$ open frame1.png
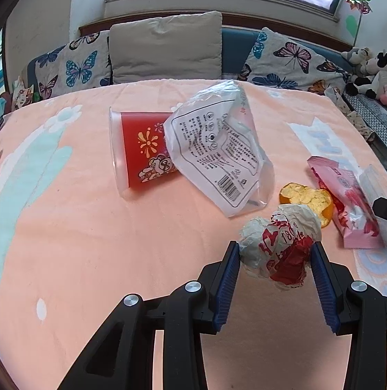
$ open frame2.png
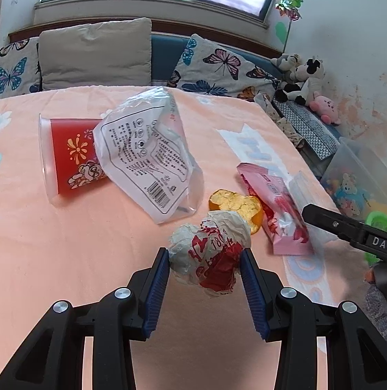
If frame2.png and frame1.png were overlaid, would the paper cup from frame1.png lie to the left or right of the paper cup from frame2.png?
right
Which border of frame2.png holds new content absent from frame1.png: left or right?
right
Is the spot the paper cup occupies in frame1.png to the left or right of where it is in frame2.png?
right
